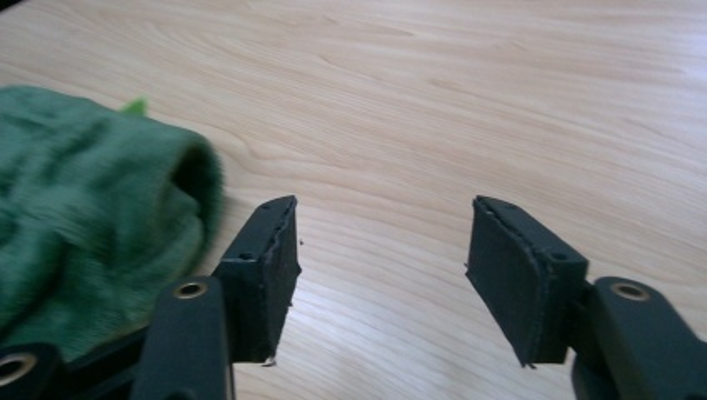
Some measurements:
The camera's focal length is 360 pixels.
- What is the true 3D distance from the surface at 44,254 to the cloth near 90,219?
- 1.8 centimetres
